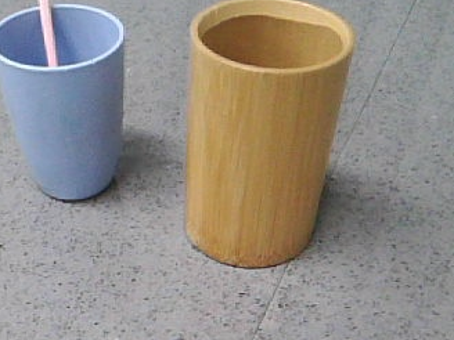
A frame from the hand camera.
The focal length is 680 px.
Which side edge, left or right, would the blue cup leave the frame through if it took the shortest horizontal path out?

Left

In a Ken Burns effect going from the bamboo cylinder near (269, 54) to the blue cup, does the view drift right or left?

Left

